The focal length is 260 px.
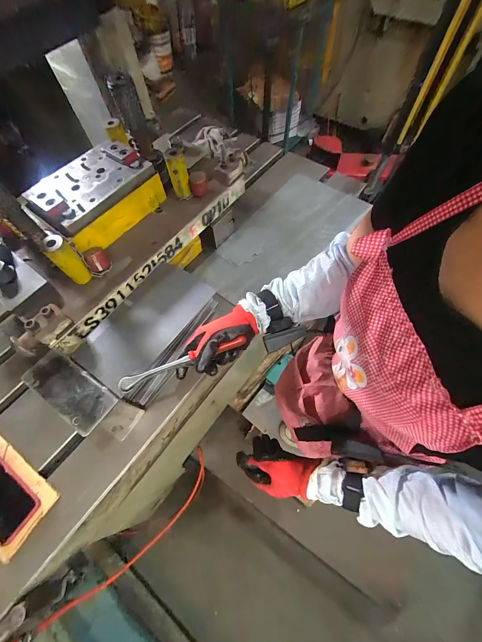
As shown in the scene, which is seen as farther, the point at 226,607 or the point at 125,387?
the point at 226,607

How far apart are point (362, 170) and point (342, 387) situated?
122.3cm

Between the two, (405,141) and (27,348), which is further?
(405,141)

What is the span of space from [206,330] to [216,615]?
1499 mm

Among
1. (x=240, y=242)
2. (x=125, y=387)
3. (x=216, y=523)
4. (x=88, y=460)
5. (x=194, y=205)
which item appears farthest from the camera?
(x=216, y=523)

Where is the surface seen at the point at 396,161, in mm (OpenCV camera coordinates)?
(461, -473, 780)

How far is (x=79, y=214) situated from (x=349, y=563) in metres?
1.65

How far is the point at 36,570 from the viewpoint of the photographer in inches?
17.27

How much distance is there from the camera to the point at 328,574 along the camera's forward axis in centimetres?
114.8

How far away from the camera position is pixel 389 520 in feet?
1.10

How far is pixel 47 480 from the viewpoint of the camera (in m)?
0.50

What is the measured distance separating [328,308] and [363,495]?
276 millimetres

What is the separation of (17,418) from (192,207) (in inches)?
23.50

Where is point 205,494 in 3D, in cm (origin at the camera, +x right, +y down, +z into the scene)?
(-21.9, 108.1, 163.5)

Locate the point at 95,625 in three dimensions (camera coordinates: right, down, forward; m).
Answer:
(-0.505, 1.056, 0.910)

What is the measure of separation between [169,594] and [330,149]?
2150 mm

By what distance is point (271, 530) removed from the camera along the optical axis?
1.23 m

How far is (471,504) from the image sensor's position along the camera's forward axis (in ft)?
0.90

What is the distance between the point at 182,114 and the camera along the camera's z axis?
43.30 inches

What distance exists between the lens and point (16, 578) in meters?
0.43

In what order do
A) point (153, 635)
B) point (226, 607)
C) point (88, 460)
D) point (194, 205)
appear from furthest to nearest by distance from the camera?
1. point (226, 607)
2. point (153, 635)
3. point (194, 205)
4. point (88, 460)

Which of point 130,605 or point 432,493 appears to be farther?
point 130,605

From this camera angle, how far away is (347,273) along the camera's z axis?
1.318 feet
